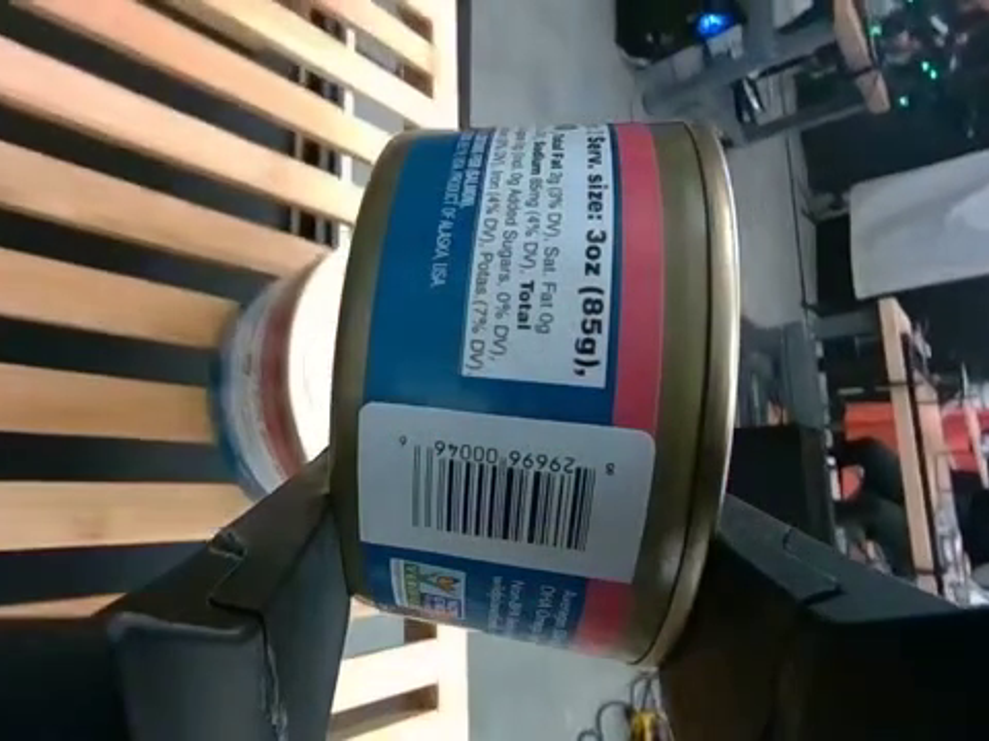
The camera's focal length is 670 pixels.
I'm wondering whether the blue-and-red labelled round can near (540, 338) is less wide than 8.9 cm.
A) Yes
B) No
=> A) Yes
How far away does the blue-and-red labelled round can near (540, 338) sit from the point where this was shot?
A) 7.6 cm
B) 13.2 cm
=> A) 7.6 cm
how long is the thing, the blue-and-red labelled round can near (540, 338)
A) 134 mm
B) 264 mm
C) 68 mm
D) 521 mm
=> C) 68 mm
